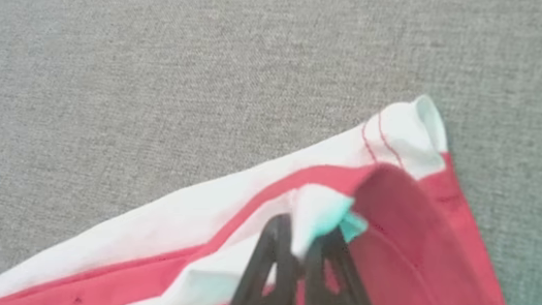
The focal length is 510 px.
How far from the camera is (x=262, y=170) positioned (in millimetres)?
151

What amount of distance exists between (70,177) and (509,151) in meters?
0.15

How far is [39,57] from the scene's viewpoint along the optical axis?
0.23m

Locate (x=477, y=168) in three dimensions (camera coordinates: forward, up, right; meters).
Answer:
(0.125, -0.004, 0.052)

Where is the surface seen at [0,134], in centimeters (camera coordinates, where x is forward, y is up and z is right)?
(21.8, 0.7, -11.3)

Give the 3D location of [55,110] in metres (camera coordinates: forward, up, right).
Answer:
(0.209, 0.017, -0.086)

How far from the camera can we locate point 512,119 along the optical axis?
12.7cm

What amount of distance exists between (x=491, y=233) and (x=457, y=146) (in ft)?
0.08

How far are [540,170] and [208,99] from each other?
0.342 feet

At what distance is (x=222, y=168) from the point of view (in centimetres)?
15.9

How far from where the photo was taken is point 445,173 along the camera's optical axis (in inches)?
4.95

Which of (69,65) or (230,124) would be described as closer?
(230,124)

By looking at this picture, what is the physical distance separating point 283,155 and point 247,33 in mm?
52

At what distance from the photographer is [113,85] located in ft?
0.65

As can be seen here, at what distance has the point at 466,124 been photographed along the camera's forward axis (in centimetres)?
13.1

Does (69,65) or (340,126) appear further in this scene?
(69,65)

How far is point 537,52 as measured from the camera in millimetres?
131

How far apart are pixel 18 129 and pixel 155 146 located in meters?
0.08

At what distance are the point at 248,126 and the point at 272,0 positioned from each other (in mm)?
49

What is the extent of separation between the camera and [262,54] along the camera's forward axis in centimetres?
17.2
